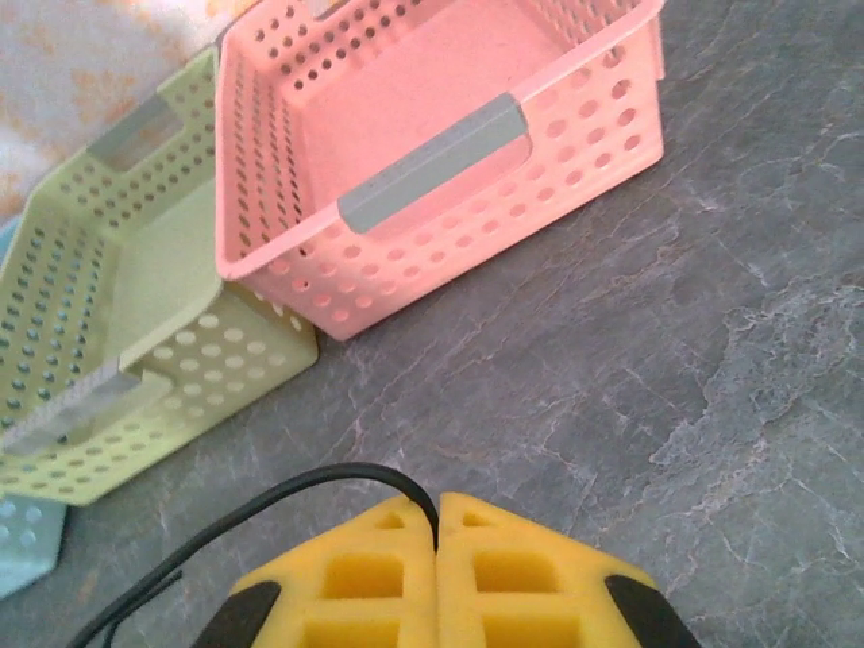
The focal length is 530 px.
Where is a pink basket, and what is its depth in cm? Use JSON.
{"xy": [400, 138], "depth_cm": 36.1}
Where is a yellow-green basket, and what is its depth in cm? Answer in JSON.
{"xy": [91, 377], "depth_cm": 24.3}
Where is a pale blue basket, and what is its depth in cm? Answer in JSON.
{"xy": [31, 523], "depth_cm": 31.9}
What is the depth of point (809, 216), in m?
0.206
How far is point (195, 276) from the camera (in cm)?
40.6
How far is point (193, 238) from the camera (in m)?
0.437
